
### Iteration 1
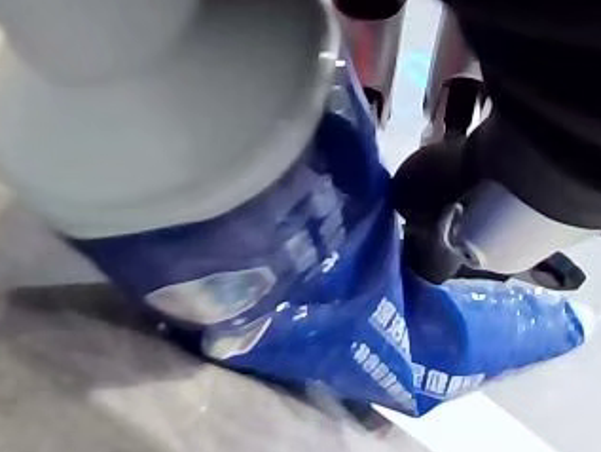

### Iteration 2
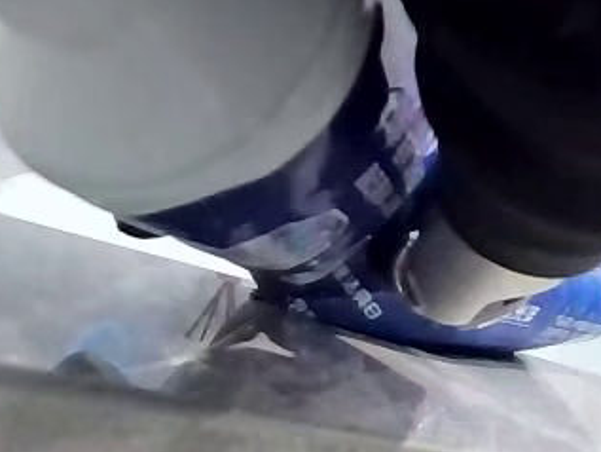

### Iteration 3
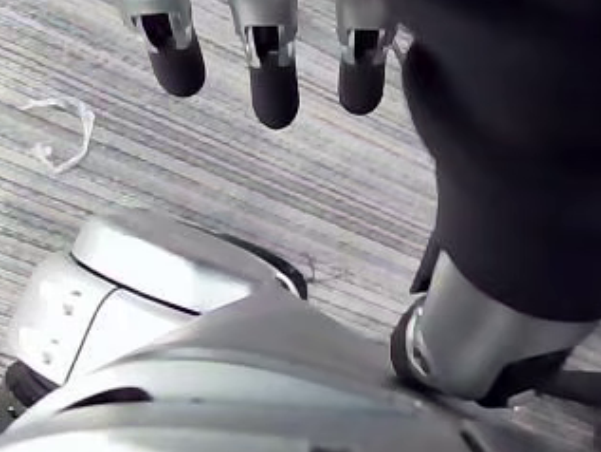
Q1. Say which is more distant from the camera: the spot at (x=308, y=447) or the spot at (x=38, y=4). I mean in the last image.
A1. spot at (x=38, y=4)

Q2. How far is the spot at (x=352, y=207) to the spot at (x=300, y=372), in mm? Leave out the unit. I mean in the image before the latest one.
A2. 30

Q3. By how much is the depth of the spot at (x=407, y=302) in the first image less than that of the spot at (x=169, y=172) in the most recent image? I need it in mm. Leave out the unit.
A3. 403

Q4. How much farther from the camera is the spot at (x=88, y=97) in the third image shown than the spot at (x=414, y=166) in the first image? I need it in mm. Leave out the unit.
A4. 441

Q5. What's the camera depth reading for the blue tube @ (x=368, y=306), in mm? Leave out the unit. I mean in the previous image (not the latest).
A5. 113

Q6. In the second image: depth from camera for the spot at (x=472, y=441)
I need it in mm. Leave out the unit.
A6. 62

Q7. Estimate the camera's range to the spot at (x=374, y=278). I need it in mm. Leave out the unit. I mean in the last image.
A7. 549

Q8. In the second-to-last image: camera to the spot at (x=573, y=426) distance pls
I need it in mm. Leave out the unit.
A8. 80

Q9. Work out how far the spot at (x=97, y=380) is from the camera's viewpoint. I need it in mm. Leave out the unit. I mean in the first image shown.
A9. 78

